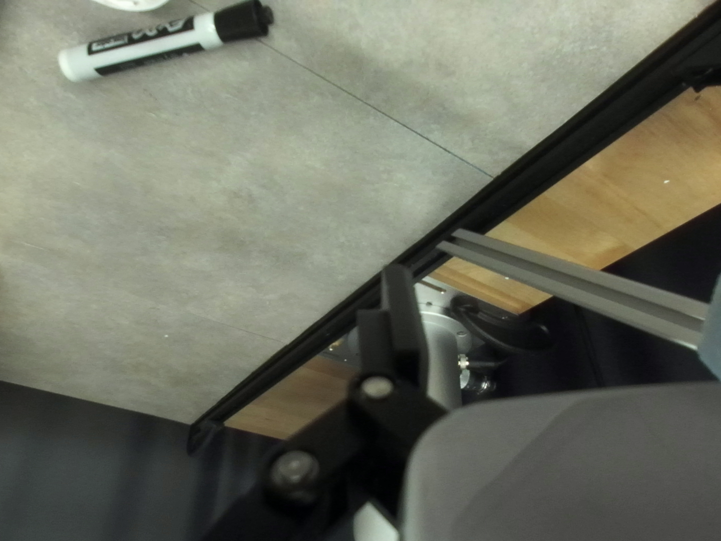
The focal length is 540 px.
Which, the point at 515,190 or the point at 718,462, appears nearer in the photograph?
the point at 718,462

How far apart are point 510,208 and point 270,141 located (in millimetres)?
169

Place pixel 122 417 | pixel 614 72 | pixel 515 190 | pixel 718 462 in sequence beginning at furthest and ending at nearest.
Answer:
1. pixel 122 417
2. pixel 515 190
3. pixel 614 72
4. pixel 718 462

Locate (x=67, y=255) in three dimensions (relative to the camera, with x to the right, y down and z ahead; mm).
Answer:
(-255, -13, 472)

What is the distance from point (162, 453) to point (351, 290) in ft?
1.581

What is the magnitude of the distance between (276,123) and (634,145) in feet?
0.751

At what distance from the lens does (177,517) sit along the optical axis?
0.767 m

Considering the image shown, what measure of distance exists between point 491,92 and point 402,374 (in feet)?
0.804

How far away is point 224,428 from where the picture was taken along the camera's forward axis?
32.88 inches

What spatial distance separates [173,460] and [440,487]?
2.690 ft

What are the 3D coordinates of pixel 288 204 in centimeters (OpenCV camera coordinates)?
(-5.3, -4.9, 40.1)

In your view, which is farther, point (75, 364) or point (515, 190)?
point (75, 364)

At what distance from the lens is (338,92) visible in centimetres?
31.8

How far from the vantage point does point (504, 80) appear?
30.4cm

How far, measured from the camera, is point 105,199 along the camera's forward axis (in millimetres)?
408

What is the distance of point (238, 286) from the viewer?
0.496m

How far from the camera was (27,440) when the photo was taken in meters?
0.717

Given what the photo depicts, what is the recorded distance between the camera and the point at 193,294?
51.2 centimetres

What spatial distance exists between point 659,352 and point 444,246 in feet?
1.019

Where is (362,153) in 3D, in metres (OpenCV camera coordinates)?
(0.001, -0.077, 0.355)

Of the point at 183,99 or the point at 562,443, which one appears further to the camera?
the point at 183,99

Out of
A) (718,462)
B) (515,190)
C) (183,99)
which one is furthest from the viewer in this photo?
(515,190)

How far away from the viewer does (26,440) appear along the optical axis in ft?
2.352
